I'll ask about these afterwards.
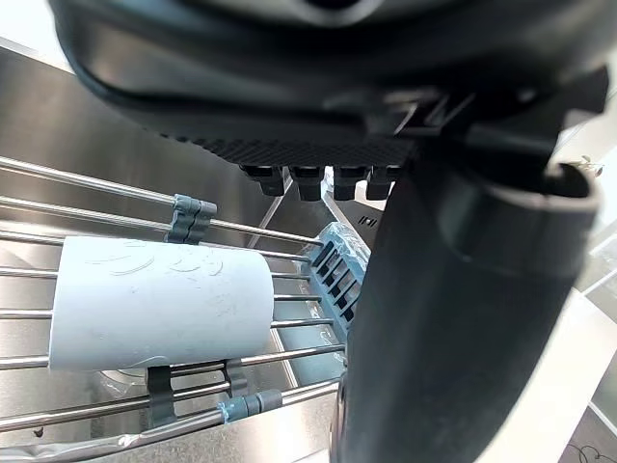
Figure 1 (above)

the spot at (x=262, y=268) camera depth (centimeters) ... 21.6
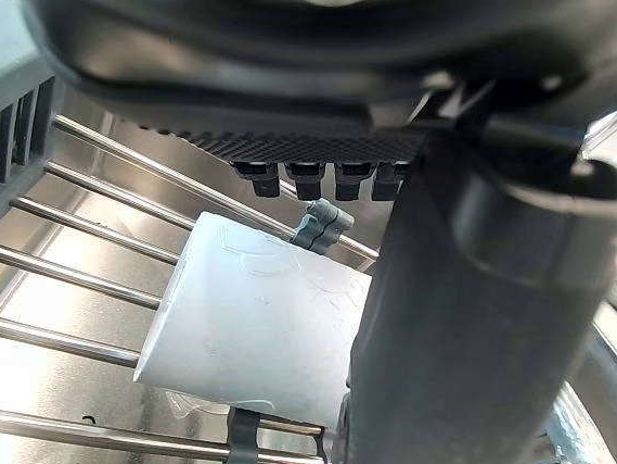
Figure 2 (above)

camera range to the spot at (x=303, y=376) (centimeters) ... 13.4
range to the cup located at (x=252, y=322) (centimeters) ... 13.5
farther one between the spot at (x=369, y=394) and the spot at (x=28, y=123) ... spot at (x=28, y=123)
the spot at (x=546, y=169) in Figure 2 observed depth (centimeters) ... 4.7
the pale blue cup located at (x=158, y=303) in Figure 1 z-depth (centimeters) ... 17.2
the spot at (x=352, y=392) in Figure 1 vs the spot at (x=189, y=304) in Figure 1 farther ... spot at (x=189, y=304) in Figure 1
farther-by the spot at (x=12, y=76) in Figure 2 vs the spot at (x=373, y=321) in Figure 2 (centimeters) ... 9.4
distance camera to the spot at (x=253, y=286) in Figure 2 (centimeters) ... 14.3
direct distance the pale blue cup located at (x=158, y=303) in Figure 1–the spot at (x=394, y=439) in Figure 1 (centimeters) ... 15.8
